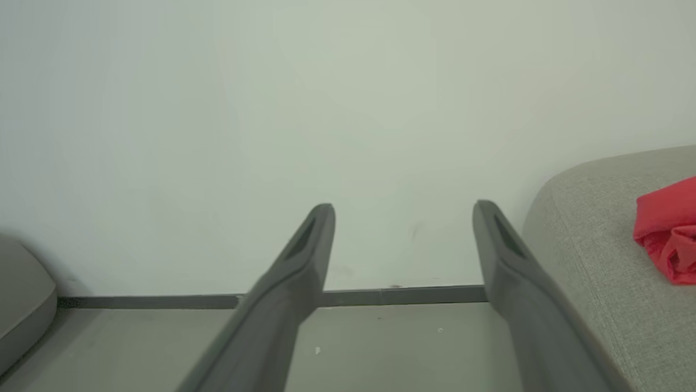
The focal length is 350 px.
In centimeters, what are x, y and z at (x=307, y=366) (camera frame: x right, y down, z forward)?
(-7.7, 33.0, 68.6)

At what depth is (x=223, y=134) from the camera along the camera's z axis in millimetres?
631

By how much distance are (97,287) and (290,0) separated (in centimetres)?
95.3

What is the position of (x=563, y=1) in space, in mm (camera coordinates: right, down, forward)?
(253, -230, 385)

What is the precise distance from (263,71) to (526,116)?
1.286ft

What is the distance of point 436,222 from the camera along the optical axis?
2.001ft

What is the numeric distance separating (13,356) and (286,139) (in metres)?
0.907

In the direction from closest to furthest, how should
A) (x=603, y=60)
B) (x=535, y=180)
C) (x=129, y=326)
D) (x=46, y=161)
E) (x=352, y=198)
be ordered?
1. (x=603, y=60)
2. (x=535, y=180)
3. (x=352, y=198)
4. (x=46, y=161)
5. (x=129, y=326)

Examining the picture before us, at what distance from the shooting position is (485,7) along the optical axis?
1.357ft

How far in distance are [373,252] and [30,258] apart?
922 mm

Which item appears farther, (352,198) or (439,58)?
(352,198)

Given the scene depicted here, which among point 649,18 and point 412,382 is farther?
point 412,382

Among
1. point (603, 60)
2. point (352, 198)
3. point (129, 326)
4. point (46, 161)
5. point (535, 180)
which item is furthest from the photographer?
point (129, 326)

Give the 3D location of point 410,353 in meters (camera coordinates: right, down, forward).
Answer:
(0.119, 0.294, 0.641)

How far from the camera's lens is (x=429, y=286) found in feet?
2.306

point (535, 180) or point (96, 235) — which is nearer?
point (535, 180)

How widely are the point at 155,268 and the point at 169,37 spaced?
22.49 inches

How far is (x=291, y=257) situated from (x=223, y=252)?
2.514 ft

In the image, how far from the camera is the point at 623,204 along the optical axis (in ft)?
1.024

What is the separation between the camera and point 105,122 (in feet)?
2.265

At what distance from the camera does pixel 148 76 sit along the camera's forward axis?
0.610 metres

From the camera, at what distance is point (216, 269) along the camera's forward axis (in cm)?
84.2

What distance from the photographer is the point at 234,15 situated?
51.4cm
